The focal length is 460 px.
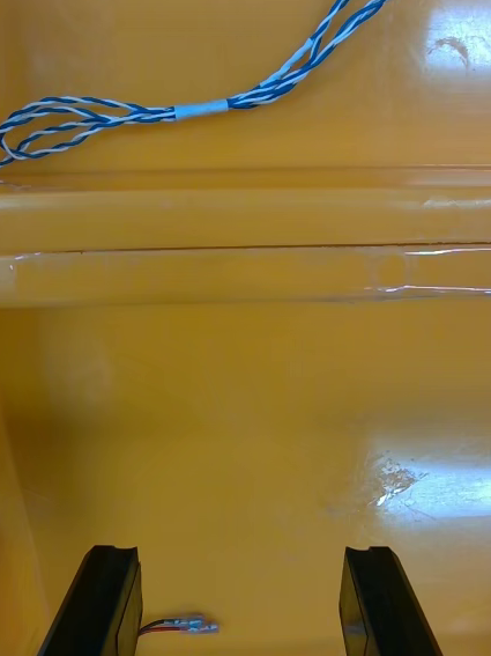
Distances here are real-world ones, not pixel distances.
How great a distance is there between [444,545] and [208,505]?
13.3 cm

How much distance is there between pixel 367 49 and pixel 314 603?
275mm

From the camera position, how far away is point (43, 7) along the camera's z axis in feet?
0.520

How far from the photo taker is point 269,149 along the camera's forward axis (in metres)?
0.177

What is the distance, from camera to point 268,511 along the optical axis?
0.765ft

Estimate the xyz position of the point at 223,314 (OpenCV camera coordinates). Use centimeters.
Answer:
(-0.9, -0.6, 19.7)

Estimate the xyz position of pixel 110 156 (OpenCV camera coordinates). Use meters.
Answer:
(-0.052, -0.065, 0.175)

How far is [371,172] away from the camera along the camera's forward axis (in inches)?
7.09

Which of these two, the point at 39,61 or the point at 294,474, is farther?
the point at 294,474

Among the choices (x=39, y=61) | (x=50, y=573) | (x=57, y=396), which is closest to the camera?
(x=39, y=61)

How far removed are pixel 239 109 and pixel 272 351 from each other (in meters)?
0.099

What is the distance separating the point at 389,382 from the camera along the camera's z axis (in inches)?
8.35

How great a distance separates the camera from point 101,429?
0.698 ft

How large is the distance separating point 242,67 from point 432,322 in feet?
0.428

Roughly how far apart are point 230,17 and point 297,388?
0.487 feet

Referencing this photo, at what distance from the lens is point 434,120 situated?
0.580 ft

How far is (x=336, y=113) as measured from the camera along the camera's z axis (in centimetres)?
17.5

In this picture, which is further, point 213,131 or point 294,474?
point 294,474

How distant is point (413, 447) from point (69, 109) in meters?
0.209

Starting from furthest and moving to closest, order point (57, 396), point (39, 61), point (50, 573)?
point (50, 573) → point (57, 396) → point (39, 61)

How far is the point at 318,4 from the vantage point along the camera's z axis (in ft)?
0.532

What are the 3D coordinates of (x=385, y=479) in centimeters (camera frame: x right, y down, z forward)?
(7.1, 7.7, 23.0)

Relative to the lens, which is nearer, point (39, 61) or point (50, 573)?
point (39, 61)
